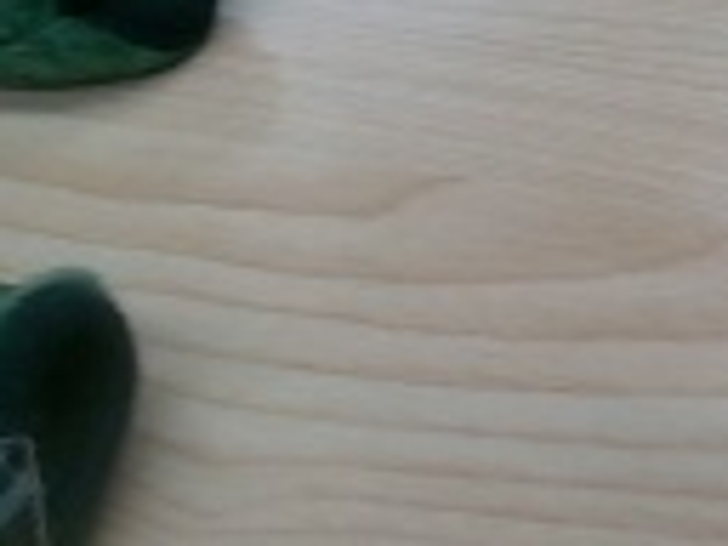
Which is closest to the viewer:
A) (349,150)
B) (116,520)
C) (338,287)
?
(116,520)

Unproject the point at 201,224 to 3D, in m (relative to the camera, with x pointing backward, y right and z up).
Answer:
(-0.217, -0.026, 0.008)

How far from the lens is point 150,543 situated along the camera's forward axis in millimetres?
170

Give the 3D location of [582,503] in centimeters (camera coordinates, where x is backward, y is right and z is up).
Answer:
(-16.2, 2.9, -3.1)

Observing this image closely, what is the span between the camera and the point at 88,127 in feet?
0.794

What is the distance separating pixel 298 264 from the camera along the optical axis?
0.676 ft

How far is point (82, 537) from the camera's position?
16.9cm

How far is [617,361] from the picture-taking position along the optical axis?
179 mm

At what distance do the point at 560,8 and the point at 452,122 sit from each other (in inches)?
1.62

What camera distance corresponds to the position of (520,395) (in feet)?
0.583

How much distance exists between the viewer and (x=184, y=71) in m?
0.252

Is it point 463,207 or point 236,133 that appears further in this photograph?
point 236,133

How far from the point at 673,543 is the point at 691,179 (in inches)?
2.91

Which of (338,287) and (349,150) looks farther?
(349,150)

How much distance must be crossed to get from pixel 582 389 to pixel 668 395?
0.041ft

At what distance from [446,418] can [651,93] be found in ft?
0.271

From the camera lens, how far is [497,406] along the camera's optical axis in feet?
0.581

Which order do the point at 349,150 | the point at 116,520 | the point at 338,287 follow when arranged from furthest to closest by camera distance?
1. the point at 349,150
2. the point at 338,287
3. the point at 116,520

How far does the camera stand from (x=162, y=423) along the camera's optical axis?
0.609ft

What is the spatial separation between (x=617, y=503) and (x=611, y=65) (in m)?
0.101

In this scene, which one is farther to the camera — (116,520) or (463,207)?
(463,207)

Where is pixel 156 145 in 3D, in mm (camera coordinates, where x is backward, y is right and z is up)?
(-235, -36, 22)
